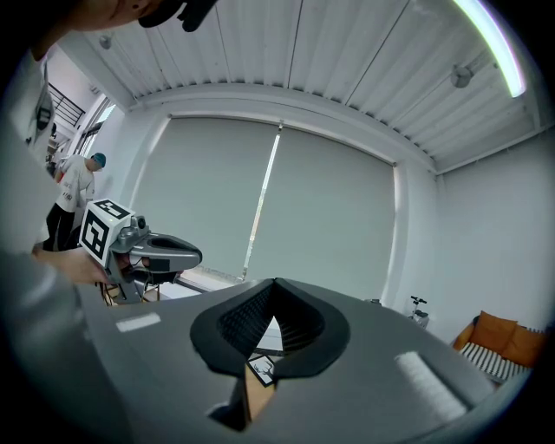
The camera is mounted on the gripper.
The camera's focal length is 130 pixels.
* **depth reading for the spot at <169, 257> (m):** 0.15
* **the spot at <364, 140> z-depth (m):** 1.37
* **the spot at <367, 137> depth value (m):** 1.36
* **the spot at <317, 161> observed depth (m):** 1.43
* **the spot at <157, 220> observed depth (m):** 1.23
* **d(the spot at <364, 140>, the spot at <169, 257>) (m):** 2.06
